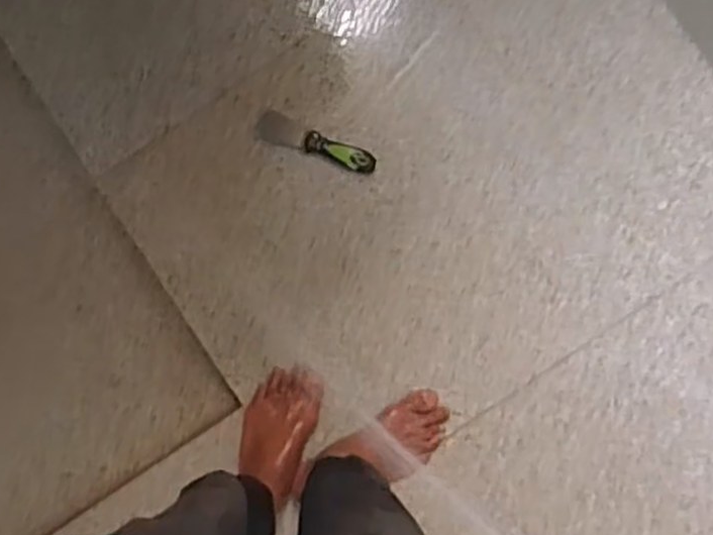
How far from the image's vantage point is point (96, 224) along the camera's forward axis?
114.1cm

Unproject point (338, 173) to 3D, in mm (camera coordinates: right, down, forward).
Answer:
(-27, -139, 1127)

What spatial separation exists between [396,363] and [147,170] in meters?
0.467

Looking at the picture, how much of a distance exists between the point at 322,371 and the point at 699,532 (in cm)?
58.3

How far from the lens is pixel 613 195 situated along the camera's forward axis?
1.152m

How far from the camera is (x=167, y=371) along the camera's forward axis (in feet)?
3.820

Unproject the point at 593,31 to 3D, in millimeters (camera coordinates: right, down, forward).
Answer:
(346, -347, 1137)

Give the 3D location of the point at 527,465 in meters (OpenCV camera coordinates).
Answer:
(0.244, 0.284, 1.175)

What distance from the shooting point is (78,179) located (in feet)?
3.711

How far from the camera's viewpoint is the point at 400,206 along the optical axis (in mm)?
1135

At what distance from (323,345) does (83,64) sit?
55.2 cm

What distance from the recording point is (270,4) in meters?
1.120

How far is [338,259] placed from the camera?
1.139 m

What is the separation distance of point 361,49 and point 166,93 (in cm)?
30.0

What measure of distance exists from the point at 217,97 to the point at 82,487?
619mm

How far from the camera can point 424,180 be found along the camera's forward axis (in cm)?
114.3

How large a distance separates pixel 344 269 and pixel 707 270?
52.2 cm

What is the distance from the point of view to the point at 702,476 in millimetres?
1188
